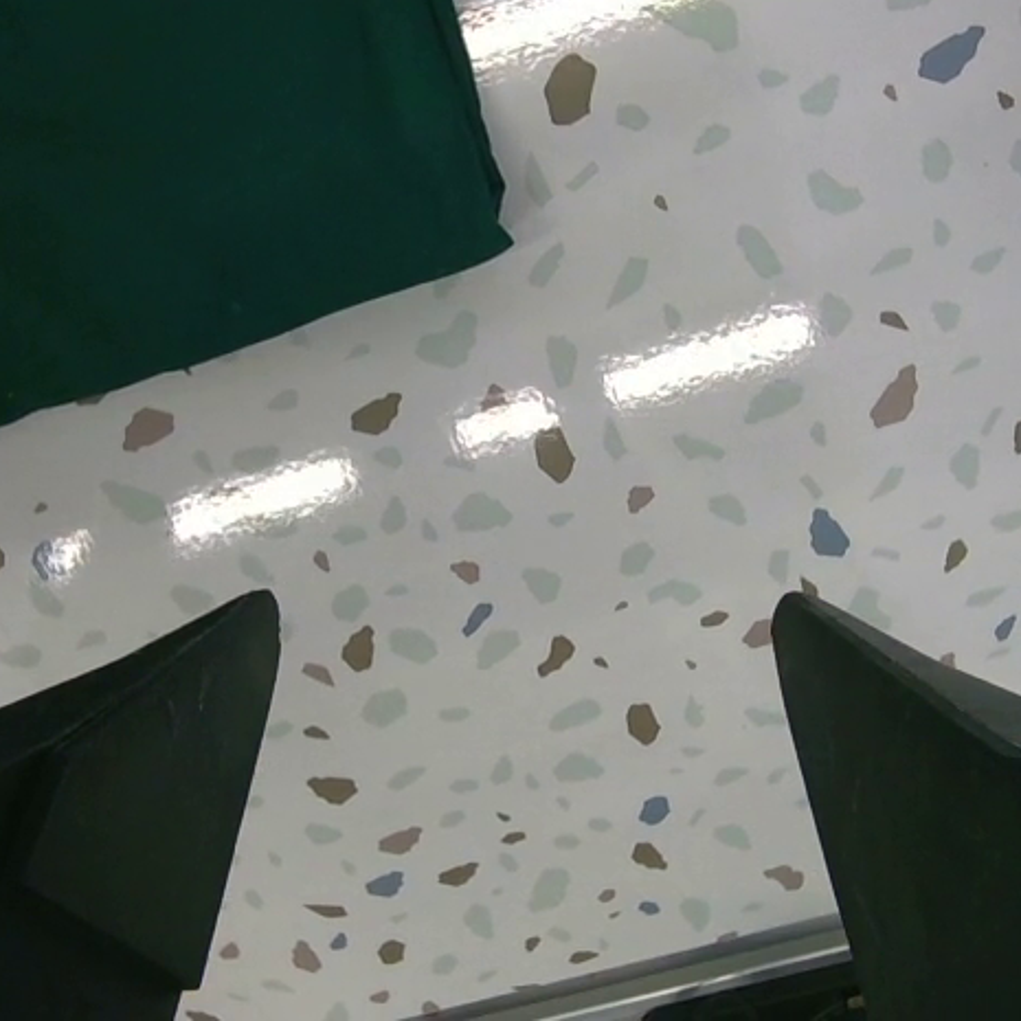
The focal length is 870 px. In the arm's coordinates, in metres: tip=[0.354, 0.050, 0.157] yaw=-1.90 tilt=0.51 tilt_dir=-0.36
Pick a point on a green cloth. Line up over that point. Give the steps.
Green cloth: pixel (99, 176)
Going straight down, the gripper lands at: (523, 403)
Gap right in the image ≈ -0.123 m
Gap up in the image ≈ 0.071 m
Image right, in the arm's axes = (cos(yaw), sin(yaw)) = (cos(-1.90), sin(-1.90)) = (-0.323, -0.946)
Image up, in the arm's axes = (-sin(yaw), cos(yaw)) = (0.946, -0.323)
Move = gap right * image right + gap up * image up = -0.123 * (-0.323, -0.946) + 0.071 * (0.946, -0.323) = (0.107, 0.093) m
Target = tip + move = (0.354, 0.050) + (0.107, 0.093) = (0.461, 0.143) m
Distance to move = sqrt(0.107^2 + 0.093^2) = 0.142 m
Lined up to begin with (within 0.02 m)? 0.142 >= 0.02, so no
